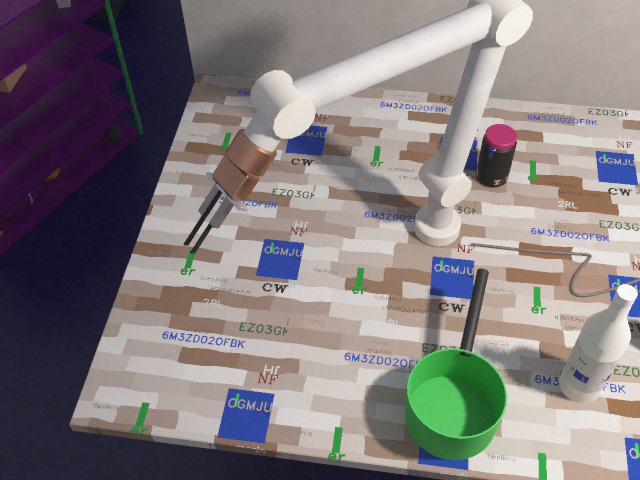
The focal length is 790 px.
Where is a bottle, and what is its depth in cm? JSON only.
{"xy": [598, 349], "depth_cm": 129.4}
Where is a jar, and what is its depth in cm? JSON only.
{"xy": [496, 155], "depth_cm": 167.9}
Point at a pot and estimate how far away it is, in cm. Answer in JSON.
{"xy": [456, 394], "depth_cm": 144.4}
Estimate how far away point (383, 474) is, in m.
2.160
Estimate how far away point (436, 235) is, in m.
1.636
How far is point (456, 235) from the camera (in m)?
1.655
